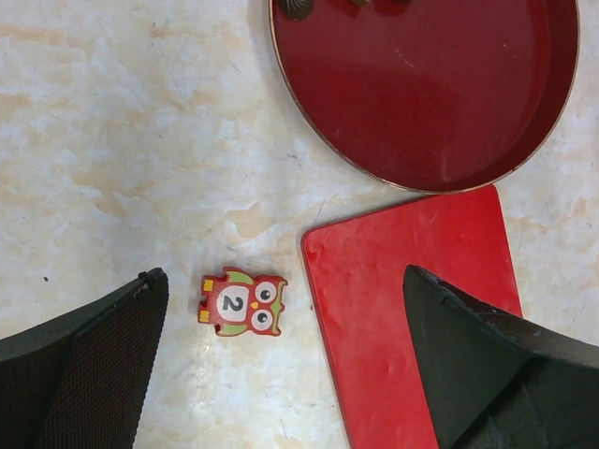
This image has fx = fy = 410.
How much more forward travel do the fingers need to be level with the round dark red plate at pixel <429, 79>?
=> 10.4 inches.
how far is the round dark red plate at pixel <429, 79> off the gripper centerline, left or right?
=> Right 5.3 inches.
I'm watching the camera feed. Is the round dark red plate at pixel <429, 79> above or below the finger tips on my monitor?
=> Above.
